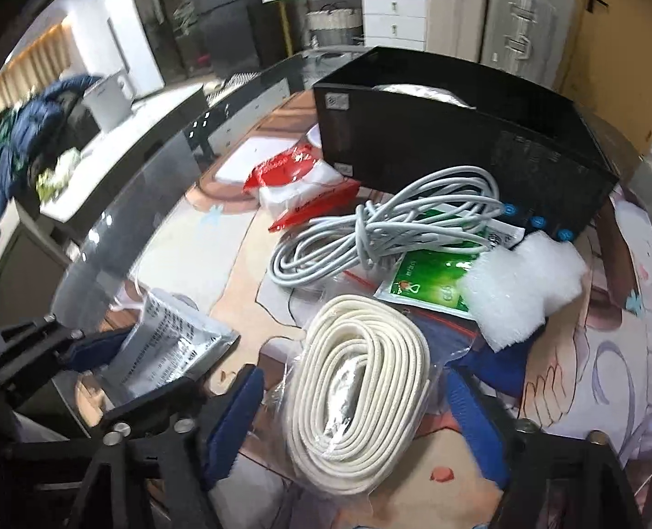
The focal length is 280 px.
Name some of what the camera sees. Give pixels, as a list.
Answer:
- black box (456, 162)
- bagged white cord coil (364, 392)

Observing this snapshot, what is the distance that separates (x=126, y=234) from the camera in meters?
0.234

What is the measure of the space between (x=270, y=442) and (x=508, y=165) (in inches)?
7.07

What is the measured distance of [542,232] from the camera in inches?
4.39

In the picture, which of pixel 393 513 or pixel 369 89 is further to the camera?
pixel 369 89

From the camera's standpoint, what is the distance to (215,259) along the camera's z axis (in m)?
0.168

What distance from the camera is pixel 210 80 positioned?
182.8 cm

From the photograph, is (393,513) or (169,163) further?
(169,163)

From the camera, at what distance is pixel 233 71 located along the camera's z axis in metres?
1.695

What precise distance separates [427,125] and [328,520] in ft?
0.634

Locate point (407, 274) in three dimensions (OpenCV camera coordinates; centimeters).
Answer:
(4.0, 0.4, 13.5)

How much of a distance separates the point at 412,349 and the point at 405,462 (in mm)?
51

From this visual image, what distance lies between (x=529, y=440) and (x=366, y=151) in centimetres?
16.2

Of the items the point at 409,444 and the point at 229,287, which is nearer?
the point at 409,444

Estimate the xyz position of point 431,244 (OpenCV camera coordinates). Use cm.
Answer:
(5.3, -1.1, 13.6)

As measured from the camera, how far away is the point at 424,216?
0.144 meters

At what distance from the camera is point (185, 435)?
2.51 inches

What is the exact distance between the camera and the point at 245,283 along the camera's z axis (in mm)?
155
